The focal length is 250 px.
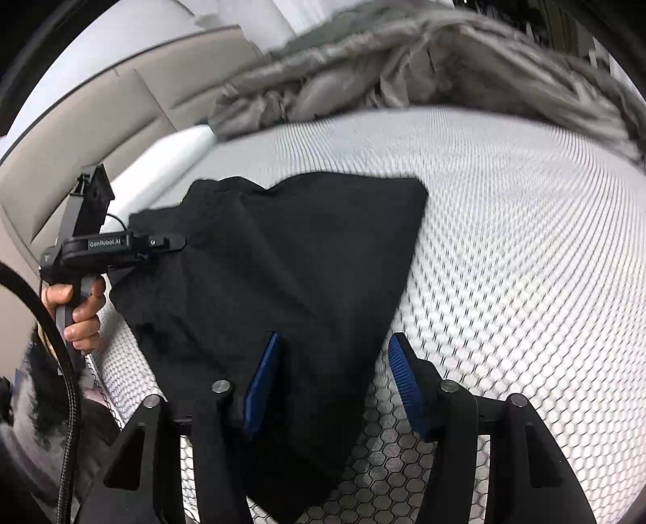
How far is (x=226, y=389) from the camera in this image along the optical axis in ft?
0.235

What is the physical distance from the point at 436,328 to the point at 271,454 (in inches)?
4.62

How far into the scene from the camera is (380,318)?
0.142 metres

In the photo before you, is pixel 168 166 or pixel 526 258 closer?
pixel 526 258

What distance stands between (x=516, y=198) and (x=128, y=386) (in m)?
0.429

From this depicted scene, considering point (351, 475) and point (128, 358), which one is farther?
point (128, 358)

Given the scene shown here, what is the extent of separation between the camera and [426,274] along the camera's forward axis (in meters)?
0.168

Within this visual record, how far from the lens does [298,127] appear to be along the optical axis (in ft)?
1.639

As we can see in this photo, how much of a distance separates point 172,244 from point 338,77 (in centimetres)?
45.8

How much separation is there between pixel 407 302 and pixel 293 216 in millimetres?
111

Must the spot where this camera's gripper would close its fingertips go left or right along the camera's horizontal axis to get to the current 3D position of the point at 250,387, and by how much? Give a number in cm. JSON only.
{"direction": "left", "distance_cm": 2.7}

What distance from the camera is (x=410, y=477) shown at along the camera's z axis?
89mm

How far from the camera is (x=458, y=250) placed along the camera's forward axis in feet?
0.569

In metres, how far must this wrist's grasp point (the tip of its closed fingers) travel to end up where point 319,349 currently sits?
0.006

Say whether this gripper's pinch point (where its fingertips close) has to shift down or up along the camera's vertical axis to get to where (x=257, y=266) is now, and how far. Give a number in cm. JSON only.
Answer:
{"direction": "up", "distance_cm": 4.2}

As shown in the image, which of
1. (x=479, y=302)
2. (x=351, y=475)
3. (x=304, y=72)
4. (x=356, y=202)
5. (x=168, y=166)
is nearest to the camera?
(x=351, y=475)

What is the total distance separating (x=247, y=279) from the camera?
0.553ft

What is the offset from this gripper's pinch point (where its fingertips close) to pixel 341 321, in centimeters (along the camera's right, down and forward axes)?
(0.7, -1.0, 0.6)

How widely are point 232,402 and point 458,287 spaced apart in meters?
0.151

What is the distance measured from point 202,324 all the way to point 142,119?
1373 mm

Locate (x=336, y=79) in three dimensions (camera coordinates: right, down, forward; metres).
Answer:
(0.020, -0.406, 0.400)

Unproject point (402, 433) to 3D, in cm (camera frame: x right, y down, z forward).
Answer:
(4.0, 8.4, 10.8)

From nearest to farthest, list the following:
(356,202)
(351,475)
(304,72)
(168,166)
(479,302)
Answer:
1. (351,475)
2. (479,302)
3. (356,202)
4. (304,72)
5. (168,166)

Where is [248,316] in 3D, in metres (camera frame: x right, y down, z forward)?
(-0.050, 0.027, 0.151)

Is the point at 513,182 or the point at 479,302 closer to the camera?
the point at 479,302

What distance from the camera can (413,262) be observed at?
0.178 m

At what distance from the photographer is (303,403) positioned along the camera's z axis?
11.1cm
